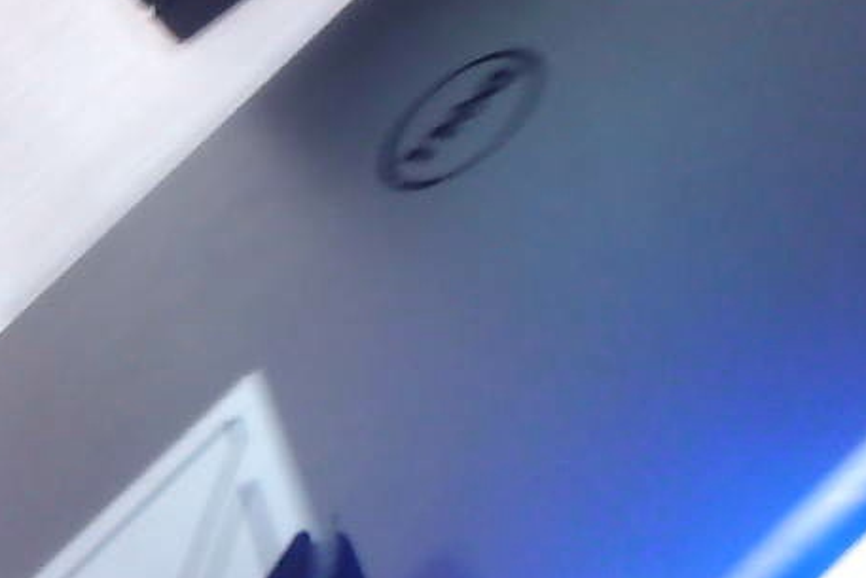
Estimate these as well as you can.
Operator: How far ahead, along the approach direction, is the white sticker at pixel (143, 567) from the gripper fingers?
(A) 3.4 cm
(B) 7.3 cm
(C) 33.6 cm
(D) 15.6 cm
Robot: A
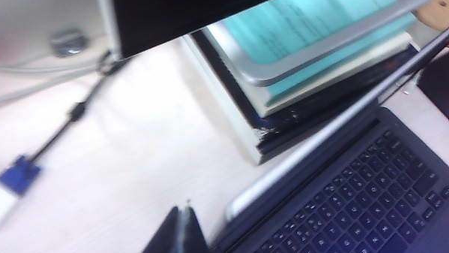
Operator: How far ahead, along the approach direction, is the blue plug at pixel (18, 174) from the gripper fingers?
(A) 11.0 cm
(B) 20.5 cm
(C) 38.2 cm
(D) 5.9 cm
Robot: B
